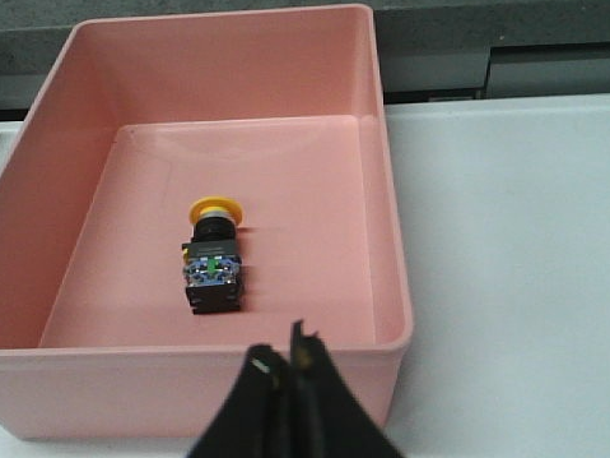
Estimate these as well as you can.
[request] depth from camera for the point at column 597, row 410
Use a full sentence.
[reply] Relative to the camera, the point at column 597, row 410 sits at a depth of 14.3 inches.
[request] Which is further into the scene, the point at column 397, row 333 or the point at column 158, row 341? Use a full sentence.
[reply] Seen from the camera, of the point at column 397, row 333 and the point at column 158, row 341 the further one is the point at column 158, row 341.
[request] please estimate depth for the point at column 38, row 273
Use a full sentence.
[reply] The distance from the camera to the point at column 38, row 273 is 16.1 inches.
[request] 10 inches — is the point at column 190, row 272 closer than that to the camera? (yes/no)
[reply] no
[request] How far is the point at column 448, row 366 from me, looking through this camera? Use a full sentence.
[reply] From the viewpoint of this photo, the point at column 448, row 366 is 15.2 inches away.
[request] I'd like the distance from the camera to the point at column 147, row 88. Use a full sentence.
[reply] From the viewpoint of this photo, the point at column 147, row 88 is 21.2 inches away.
